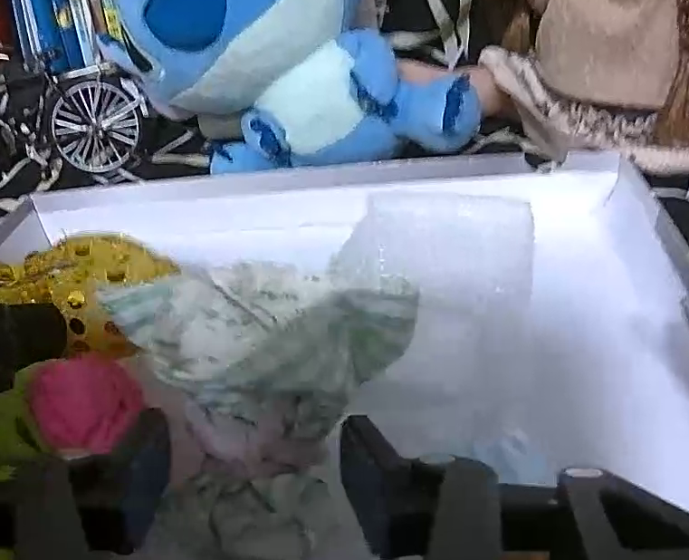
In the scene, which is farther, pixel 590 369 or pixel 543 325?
pixel 543 325

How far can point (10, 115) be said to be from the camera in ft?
1.394

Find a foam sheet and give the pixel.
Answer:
(452, 266)

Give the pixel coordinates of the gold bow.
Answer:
(90, 266)

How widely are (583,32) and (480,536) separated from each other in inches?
12.22

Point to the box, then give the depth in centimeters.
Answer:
(588, 339), 23.1 centimeters

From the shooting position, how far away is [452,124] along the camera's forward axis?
315 millimetres

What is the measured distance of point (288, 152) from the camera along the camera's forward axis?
35.6 cm

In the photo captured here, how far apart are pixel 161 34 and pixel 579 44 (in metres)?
0.216

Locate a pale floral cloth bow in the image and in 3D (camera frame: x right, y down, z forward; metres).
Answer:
[271,339], at (-0.016, 0.013, 0.145)

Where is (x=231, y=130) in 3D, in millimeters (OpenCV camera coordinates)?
(-72, -97, 426)

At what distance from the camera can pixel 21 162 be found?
0.445 metres

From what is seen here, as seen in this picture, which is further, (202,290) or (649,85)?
(649,85)

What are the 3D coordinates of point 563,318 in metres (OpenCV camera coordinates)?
(0.082, 0.014, 0.243)

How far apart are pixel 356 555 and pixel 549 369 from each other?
95mm

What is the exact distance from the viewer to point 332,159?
13.75 inches

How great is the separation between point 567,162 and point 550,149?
6.3 centimetres

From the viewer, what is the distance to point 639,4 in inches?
11.67

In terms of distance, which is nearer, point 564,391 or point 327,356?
point 327,356

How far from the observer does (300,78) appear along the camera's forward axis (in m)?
0.336

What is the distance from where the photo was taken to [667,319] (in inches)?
8.89
